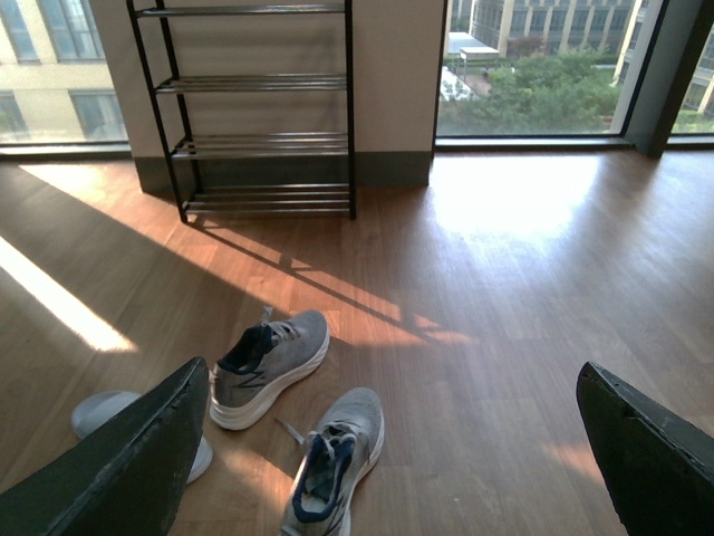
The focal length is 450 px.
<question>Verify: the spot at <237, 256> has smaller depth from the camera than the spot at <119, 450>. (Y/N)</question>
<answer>N.</answer>
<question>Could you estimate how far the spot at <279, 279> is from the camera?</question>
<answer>The camera is 102.2cm from the spot at <279, 279>.</answer>
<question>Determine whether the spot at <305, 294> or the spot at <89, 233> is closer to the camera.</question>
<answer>That's the spot at <305, 294>.</answer>
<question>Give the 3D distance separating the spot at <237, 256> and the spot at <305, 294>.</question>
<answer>roughly 25.3cm</answer>
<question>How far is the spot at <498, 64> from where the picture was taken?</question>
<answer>168.4cm, roughly.</answer>
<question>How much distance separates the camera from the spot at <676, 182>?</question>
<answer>Approximately 146.7cm.</answer>
